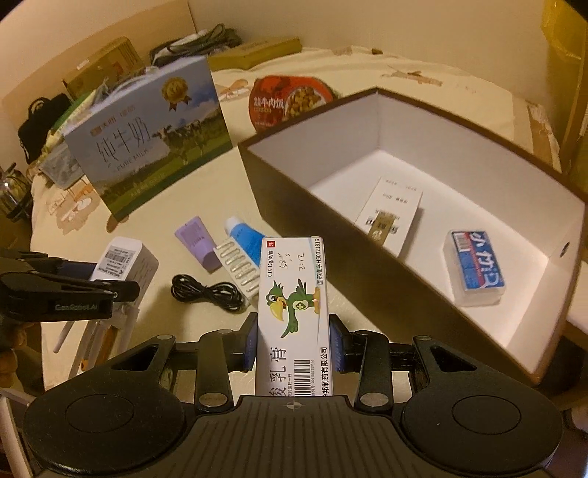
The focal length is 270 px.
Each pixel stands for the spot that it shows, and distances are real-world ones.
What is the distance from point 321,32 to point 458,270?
123.2 cm

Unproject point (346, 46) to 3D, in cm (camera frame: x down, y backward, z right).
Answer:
(-90.0, -92.2, 23.7)

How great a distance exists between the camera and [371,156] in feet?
1.386

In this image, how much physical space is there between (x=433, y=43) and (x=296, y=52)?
2.067 ft

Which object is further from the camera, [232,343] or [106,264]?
[106,264]

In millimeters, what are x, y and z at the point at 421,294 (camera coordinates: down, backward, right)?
(25, -157, 81)

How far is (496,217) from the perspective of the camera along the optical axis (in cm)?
30.4

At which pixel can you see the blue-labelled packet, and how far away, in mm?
(474, 270), 234 mm

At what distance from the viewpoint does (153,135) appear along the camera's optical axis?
1.291ft

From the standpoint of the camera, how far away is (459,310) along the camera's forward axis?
0.132m

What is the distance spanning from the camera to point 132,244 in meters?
0.230

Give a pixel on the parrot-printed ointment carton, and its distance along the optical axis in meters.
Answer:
[294,313], 0.128 meters

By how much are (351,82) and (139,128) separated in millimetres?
595

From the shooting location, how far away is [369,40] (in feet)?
2.768

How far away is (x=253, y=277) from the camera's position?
0.858 ft

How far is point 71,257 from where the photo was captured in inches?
15.99

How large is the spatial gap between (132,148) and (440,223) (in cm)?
48.2

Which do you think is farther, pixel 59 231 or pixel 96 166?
pixel 59 231
